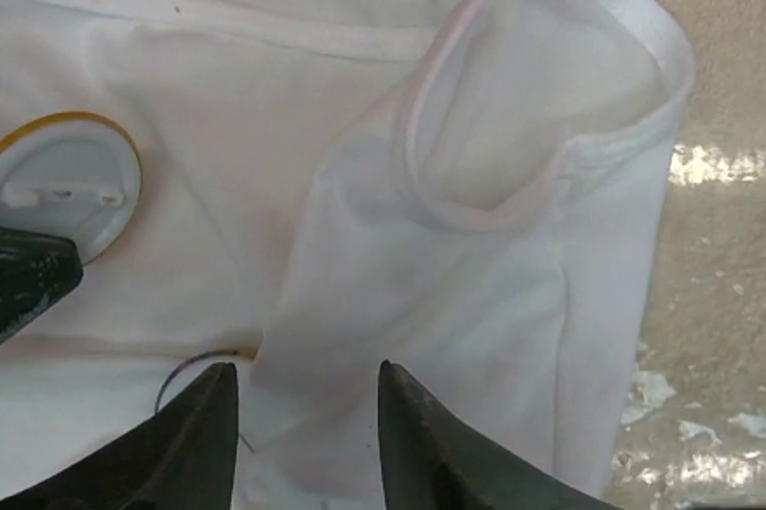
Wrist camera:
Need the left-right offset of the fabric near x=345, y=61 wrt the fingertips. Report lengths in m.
right: 0.010 metres
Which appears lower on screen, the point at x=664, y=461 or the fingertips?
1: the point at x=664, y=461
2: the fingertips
1
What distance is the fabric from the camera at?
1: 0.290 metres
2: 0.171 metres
2
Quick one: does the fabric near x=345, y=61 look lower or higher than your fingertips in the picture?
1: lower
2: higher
2
